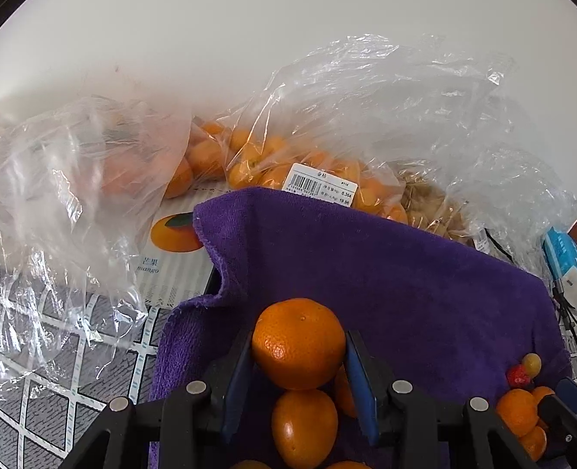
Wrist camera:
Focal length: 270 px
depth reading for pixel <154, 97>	24.5 centimetres
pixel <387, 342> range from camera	15.2 centimetres
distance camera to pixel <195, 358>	9.9 centimetres
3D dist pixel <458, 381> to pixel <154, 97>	39.0 centimetres
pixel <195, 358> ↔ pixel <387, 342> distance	11.8 centimetres
